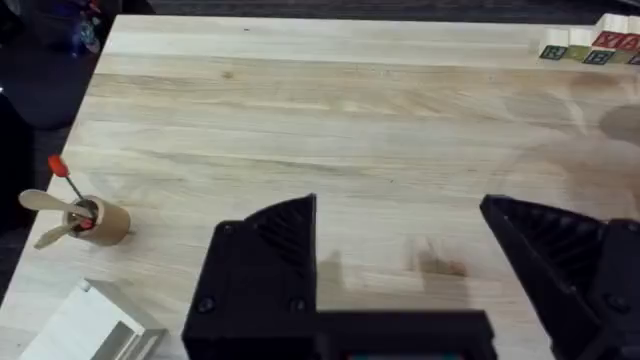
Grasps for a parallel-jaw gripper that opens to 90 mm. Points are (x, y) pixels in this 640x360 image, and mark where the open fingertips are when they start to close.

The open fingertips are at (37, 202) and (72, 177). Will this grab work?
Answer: No

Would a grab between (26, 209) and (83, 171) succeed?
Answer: Yes

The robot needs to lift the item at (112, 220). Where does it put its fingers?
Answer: [[46, 218], [84, 161]]

